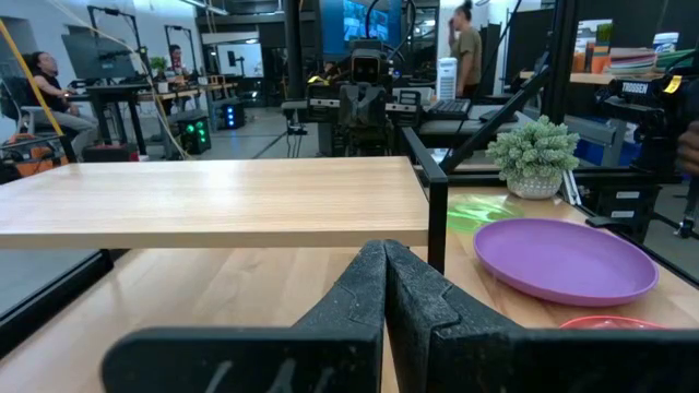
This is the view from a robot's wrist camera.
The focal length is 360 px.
Q: Let me know the depth of the purple plate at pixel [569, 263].
A: ~0.427 m
Q: Determine the lateral and vertical displacement of the end effector required to align it with the purple plate in the gripper's frame.
A: Right: 0.253 m, down: 0.163 m
